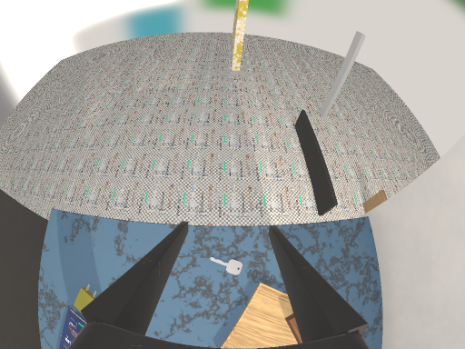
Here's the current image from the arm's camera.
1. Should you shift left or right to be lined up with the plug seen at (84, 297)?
Left.
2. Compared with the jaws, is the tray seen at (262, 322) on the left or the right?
Right.
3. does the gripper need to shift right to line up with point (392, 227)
Yep.
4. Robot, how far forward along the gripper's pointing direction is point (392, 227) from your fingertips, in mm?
105 millimetres.
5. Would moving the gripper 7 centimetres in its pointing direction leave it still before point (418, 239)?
Nope.
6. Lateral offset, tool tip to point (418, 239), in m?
Right: 0.340 metres.
